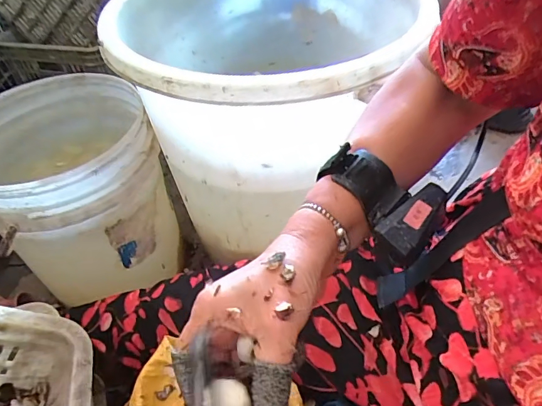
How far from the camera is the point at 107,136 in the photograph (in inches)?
32.80

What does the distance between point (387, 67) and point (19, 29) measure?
1140mm

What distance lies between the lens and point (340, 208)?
30.5 centimetres

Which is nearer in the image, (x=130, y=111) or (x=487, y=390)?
(x=487, y=390)

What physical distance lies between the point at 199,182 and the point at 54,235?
21.9 cm

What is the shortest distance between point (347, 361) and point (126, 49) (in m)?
0.44

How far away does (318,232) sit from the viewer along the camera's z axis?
0.29 meters

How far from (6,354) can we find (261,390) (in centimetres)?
32.7

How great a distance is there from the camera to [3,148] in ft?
2.48

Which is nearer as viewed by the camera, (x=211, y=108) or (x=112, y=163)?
(x=211, y=108)

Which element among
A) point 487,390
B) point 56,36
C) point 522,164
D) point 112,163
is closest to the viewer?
point 522,164

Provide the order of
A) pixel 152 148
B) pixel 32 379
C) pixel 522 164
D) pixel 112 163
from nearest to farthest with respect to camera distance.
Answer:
pixel 522 164 < pixel 32 379 < pixel 112 163 < pixel 152 148

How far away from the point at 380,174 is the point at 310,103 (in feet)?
0.59

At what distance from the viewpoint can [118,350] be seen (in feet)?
2.00

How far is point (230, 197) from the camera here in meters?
0.64

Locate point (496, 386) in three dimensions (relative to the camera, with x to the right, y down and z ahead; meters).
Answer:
(0.135, 0.110, 0.252)

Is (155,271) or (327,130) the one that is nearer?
(327,130)

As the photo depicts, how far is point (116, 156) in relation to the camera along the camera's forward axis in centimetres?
60.1

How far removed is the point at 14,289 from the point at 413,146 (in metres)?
0.93

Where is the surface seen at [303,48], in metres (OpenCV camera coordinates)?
(0.067, -0.313, 0.864)

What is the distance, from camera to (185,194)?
722 mm

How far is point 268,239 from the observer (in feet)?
2.29

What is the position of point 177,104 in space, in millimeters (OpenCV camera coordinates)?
(-109, -116, 504)
